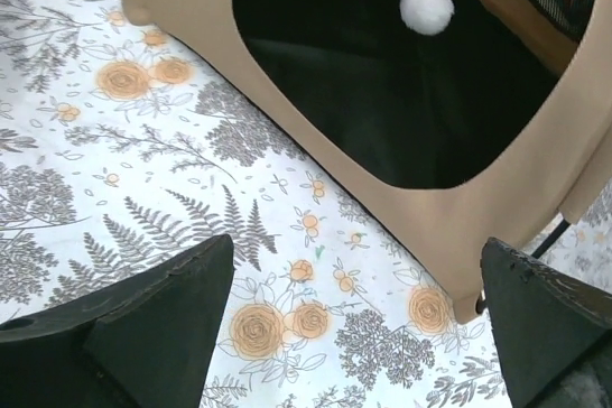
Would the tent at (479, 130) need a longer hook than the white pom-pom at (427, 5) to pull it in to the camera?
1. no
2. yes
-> 2
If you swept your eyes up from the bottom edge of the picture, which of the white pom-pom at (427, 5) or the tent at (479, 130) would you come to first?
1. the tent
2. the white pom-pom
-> 1
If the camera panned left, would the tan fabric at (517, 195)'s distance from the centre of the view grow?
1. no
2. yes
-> 2
